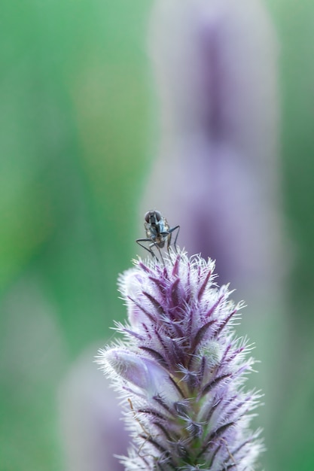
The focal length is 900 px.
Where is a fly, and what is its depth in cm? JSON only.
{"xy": [157, 233], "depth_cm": 8.8}
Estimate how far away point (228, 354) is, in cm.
7.7
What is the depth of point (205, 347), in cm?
7.6
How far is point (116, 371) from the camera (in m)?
0.074
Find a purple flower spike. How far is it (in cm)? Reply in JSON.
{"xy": [182, 369], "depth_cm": 7.5}
